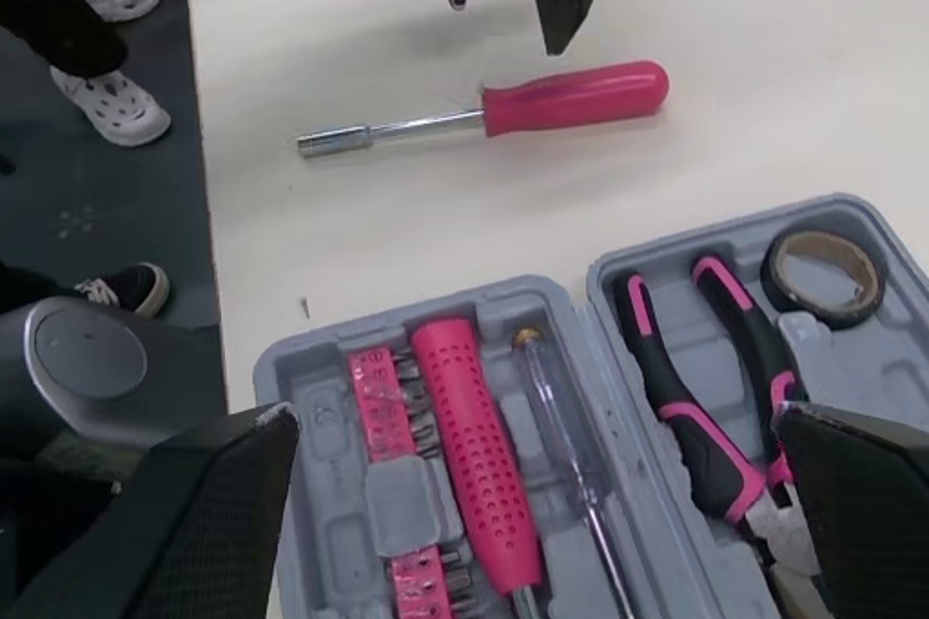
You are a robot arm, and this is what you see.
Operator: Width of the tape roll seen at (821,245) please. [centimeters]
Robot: ~4.4 centimeters
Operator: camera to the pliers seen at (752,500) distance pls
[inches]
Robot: ~8.9 inches
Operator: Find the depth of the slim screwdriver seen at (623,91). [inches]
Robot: ~12.6 inches
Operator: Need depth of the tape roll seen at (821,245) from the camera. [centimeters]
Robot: ~27.6 centimeters
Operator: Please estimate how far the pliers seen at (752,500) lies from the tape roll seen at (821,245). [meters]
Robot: ~0.113 meters
